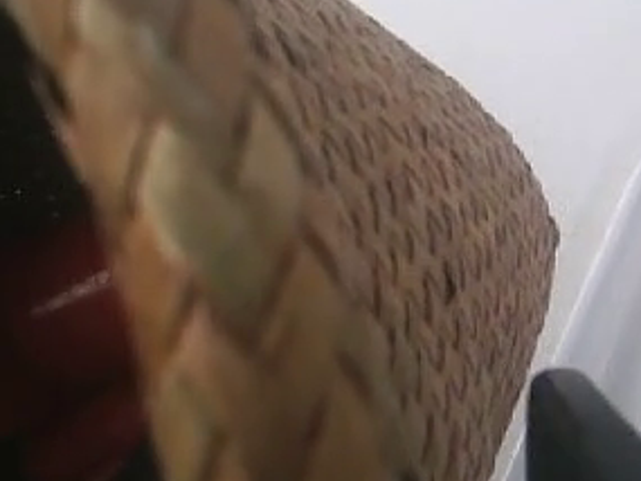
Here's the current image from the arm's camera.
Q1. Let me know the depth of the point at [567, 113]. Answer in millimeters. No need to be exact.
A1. 404 millimetres

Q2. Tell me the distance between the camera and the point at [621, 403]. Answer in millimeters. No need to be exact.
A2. 373 millimetres

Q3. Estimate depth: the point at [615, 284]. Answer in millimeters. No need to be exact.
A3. 384 millimetres

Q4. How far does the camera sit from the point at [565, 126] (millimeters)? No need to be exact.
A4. 402 millimetres

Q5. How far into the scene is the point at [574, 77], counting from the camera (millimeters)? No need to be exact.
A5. 407 millimetres

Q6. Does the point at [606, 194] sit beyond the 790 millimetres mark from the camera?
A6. no

